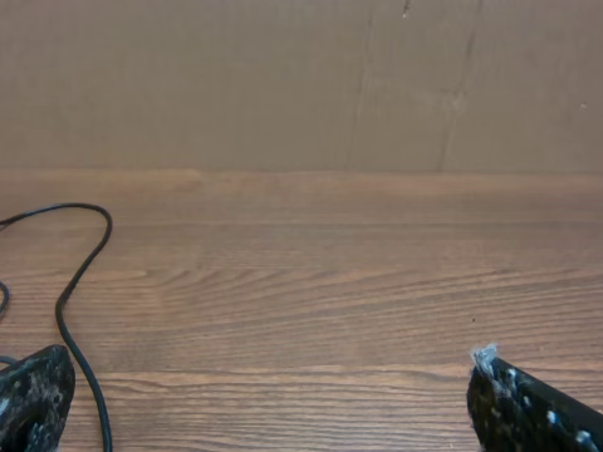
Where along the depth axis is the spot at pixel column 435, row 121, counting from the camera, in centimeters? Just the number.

61

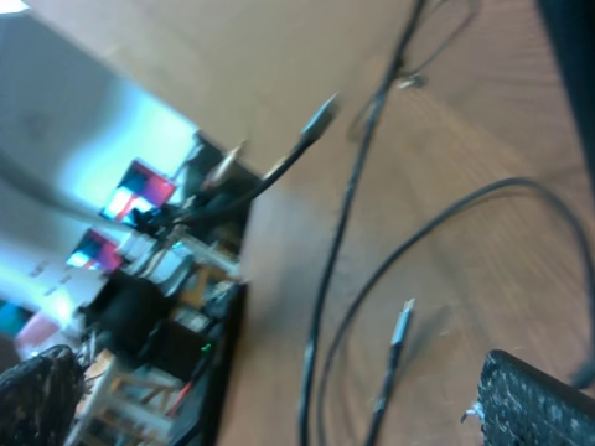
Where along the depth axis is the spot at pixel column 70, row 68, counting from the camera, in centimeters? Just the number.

383

